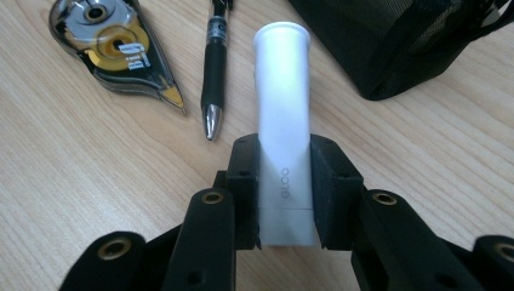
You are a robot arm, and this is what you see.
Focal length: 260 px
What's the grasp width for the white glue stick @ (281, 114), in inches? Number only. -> 0.7
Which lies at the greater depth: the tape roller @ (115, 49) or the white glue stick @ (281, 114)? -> tape roller
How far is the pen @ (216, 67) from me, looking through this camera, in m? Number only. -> 0.135
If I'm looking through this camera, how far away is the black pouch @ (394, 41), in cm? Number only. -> 10.5
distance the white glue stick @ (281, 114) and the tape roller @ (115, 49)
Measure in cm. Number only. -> 9.8
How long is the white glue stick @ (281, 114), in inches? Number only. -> 3.4
